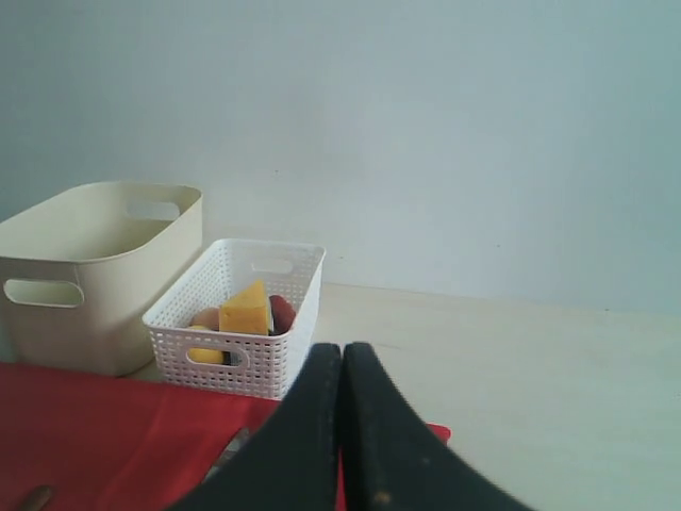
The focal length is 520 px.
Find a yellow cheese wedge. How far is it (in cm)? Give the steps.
Pixel: (245, 313)
Opposite edges: (220, 307), (268, 307)
Size in the image = 268 - 220 = 48 px
True size ≈ 4.8 cm
Depth = focal length * true size / size in the image = 520 * 4.8 / 48 = 52.0 cm
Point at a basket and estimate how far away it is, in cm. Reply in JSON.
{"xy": [268, 364], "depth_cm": 49.3}
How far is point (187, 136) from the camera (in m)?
0.71
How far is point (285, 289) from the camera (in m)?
0.69
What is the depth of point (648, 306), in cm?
69.2
